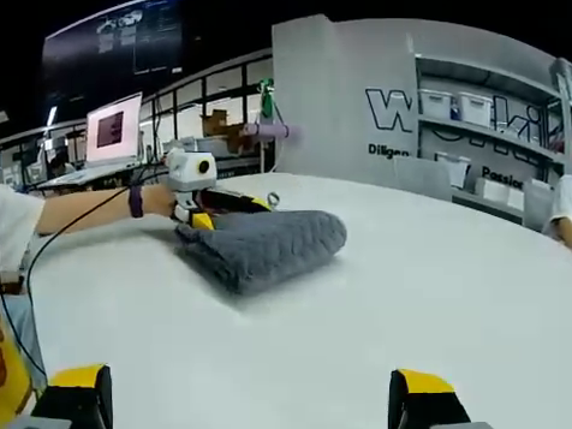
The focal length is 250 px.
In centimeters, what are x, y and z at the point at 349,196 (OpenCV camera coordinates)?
(21.7, -6.5, 85.5)

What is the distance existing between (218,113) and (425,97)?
2331 millimetres

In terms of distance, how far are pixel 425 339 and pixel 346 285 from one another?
12.9 centimetres

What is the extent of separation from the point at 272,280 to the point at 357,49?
9.812ft

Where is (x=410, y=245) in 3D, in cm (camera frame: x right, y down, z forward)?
(24.5, 5.3, 45.1)

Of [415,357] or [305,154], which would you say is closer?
[415,357]

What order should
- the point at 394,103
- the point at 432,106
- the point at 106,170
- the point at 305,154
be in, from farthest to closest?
the point at 305,154 > the point at 394,103 > the point at 432,106 > the point at 106,170

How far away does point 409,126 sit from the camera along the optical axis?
2.36 meters

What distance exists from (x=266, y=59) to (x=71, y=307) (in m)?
4.30

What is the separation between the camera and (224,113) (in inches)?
117.08

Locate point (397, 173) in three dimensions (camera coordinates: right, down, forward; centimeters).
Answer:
(66.8, -26.0, 140.9)

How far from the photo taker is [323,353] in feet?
0.65

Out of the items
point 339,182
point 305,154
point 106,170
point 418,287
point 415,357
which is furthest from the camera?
point 305,154

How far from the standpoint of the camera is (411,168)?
4.679 feet

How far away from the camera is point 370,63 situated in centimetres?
235.0

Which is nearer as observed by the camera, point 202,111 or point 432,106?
point 432,106

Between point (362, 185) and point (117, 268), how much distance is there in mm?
989

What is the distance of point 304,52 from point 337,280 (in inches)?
121.19

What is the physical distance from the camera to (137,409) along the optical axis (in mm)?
120

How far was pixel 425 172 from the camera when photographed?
1.43 metres

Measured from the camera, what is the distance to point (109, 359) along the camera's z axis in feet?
0.52

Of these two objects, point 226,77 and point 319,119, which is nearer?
point 319,119

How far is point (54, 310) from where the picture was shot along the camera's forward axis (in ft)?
0.67
